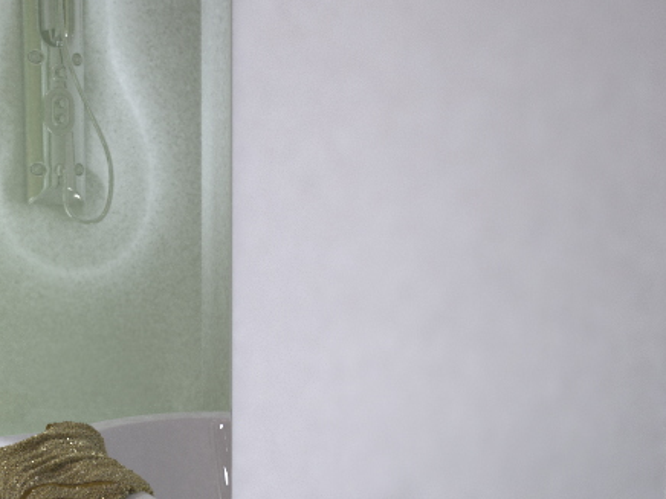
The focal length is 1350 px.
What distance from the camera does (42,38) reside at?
2.14 m

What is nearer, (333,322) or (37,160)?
(37,160)

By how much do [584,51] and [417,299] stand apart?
0.61m

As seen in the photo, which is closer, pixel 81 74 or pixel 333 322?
pixel 81 74

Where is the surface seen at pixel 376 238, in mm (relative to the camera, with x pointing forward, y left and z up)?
(2483, -80, 19)

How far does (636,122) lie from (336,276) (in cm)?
76

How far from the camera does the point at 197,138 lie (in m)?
2.28

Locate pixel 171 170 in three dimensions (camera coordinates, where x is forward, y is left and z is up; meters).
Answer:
(2.26, 0.26, 0.13)

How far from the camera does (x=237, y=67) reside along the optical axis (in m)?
2.33

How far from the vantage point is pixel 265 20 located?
234 centimetres

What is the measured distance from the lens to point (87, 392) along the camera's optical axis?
222 centimetres

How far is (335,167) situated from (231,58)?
274 mm

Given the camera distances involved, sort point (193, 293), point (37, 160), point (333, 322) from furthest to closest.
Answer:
1. point (333, 322)
2. point (193, 293)
3. point (37, 160)

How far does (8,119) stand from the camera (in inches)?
83.7

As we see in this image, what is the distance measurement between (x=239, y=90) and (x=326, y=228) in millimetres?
287

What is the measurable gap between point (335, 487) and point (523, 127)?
2.56 feet

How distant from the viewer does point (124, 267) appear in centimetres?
223

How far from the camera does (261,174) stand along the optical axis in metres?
2.36

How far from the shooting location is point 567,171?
8.82 ft

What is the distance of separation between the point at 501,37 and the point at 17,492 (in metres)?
1.20

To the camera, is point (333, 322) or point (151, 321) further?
point (333, 322)

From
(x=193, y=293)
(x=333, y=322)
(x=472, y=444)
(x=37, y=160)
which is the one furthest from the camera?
(x=472, y=444)

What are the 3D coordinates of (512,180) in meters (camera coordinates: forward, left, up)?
(2.62, -0.35, 0.13)
